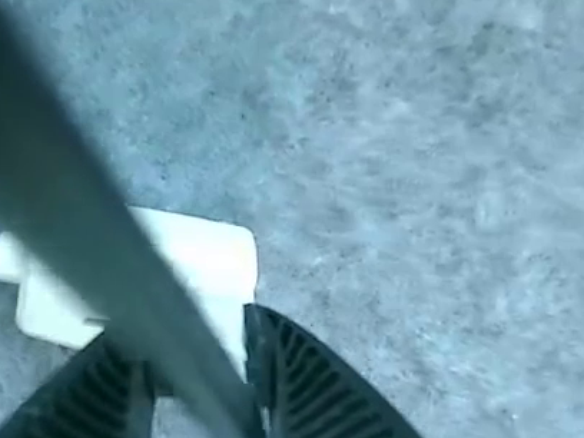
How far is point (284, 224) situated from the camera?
0.470 ft

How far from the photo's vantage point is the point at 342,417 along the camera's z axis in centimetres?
9.6

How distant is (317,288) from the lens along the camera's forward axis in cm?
14.8

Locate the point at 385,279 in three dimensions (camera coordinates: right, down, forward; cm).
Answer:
(2.1, 1.4, 14.9)

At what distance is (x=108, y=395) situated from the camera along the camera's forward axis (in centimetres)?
9.6

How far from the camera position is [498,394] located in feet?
0.521

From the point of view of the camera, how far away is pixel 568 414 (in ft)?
0.530

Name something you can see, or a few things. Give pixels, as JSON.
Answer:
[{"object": "white plug", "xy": [205, 264]}, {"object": "dark blurred band", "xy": [0, 100]}]

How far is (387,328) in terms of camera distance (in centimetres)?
15.2

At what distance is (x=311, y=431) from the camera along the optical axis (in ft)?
0.309

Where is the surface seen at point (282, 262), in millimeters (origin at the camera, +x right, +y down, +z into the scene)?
(-2, 10, 146)
